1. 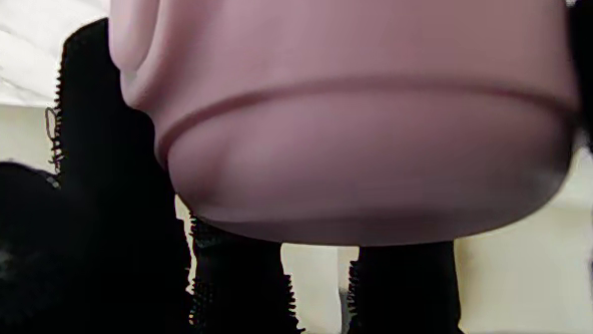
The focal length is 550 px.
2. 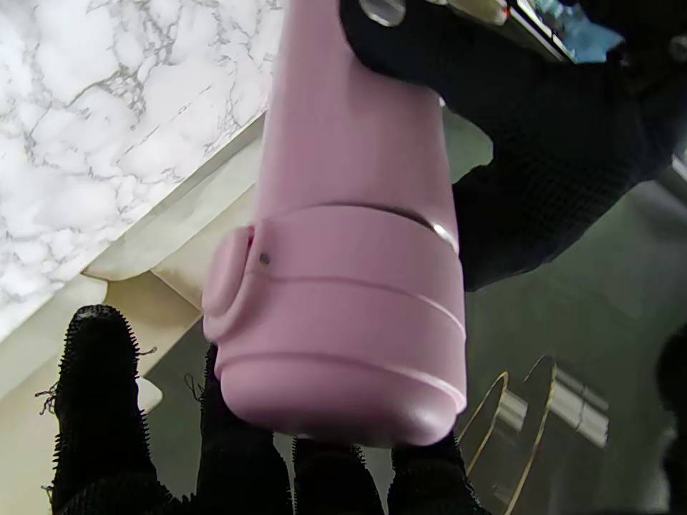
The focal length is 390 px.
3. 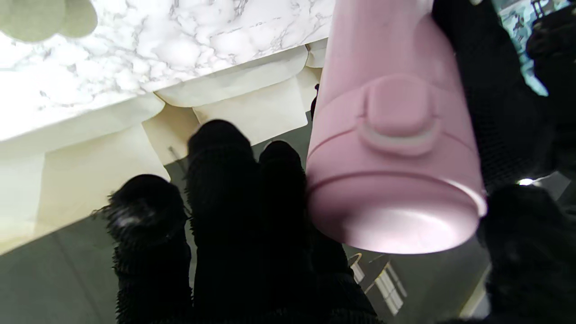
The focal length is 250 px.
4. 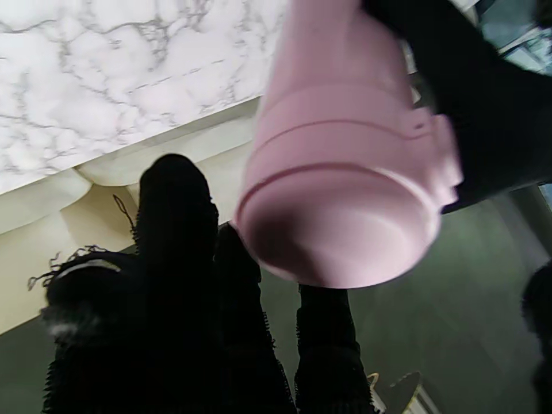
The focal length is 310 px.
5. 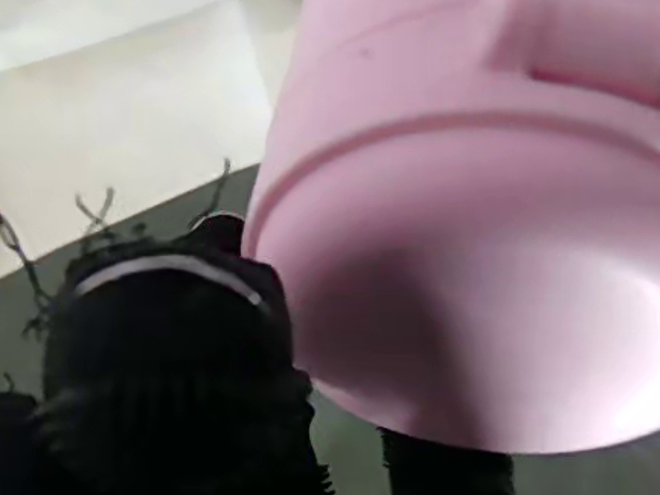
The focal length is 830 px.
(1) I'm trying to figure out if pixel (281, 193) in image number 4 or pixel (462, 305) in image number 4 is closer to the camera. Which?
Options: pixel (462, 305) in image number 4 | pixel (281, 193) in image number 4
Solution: pixel (281, 193) in image number 4
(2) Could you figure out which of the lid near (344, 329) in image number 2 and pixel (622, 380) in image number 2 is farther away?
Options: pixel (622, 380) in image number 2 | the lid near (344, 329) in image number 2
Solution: pixel (622, 380) in image number 2
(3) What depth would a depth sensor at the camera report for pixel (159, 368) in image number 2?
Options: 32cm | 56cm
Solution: 56cm
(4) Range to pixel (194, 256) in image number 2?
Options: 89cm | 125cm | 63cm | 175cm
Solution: 63cm
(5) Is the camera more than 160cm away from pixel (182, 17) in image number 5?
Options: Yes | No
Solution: No
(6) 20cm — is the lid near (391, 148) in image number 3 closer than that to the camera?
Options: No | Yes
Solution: Yes
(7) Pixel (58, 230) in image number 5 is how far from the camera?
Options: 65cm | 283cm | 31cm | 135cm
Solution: 65cm
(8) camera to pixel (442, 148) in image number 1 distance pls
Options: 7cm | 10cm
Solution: 7cm
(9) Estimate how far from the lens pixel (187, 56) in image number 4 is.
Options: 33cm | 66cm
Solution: 33cm
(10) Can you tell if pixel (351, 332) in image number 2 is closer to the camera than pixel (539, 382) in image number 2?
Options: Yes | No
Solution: Yes
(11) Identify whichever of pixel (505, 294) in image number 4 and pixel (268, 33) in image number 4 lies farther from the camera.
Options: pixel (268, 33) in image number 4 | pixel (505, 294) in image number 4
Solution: pixel (505, 294) in image number 4
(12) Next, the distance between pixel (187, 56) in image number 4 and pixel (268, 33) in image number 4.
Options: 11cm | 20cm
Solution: 11cm
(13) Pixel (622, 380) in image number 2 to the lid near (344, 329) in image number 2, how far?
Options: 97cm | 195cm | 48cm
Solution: 97cm
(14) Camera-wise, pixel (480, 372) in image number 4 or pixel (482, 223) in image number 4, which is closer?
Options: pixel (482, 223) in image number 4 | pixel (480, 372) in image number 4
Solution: pixel (480, 372) in image number 4
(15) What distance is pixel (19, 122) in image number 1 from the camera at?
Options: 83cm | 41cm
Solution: 41cm
